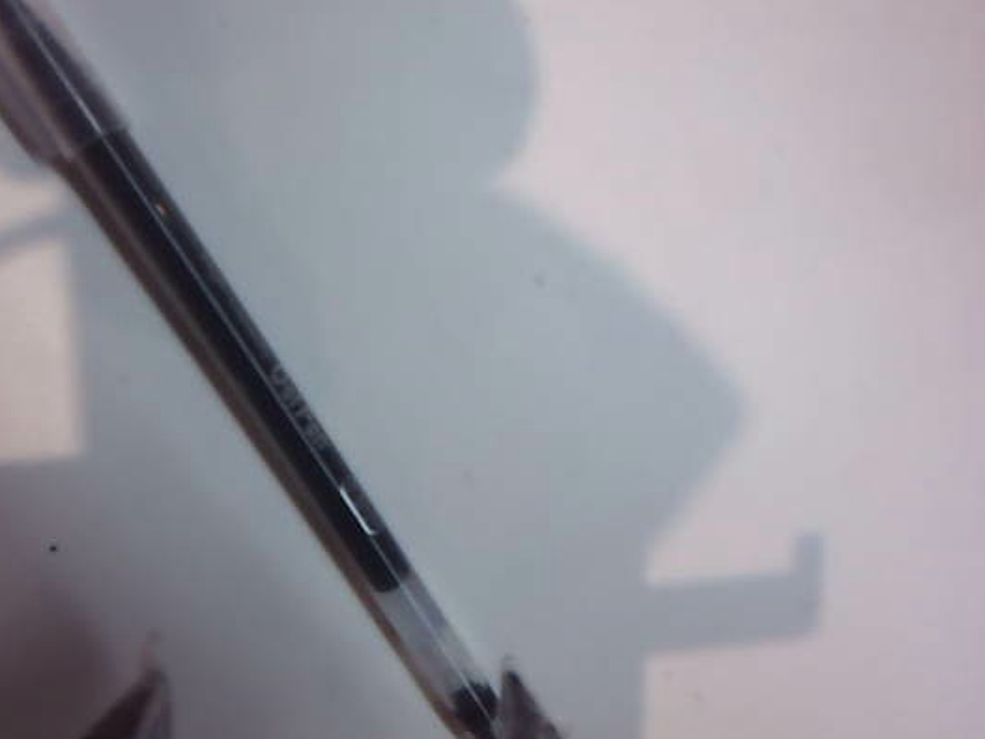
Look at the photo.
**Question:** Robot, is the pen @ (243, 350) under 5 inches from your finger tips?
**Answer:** yes

